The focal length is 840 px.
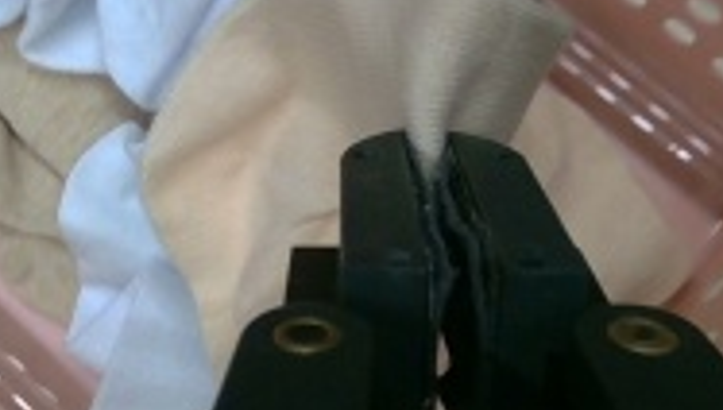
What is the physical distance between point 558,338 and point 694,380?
0.01 meters

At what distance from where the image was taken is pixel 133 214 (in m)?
0.20

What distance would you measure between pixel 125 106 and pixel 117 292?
0.150 ft

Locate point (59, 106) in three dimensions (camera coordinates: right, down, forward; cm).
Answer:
(-7.5, -2.4, 20.5)

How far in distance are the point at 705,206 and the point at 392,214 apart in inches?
6.22

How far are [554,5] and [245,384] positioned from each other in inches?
7.37

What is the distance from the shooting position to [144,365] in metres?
0.20

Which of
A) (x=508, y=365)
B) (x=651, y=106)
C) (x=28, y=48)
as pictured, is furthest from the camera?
(x=651, y=106)

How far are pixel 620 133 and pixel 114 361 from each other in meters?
0.14

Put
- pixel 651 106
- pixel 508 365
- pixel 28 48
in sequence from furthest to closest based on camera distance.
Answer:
pixel 651 106 > pixel 28 48 > pixel 508 365

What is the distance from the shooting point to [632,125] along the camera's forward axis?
224mm

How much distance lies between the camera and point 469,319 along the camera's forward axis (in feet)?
0.28

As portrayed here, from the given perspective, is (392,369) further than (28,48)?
No

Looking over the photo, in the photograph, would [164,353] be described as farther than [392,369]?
Yes

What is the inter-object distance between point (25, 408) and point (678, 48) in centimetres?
19.3

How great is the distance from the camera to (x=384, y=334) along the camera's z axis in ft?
0.27

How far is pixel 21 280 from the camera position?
220 millimetres

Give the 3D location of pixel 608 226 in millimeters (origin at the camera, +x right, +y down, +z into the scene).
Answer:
(61, 5, 210)

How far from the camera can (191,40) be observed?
20.1 centimetres

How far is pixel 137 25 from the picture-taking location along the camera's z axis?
19.2cm

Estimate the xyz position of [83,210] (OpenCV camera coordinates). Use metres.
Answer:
(-0.067, 0.001, 0.200)

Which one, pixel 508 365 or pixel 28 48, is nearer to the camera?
pixel 508 365

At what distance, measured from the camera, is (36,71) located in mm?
205
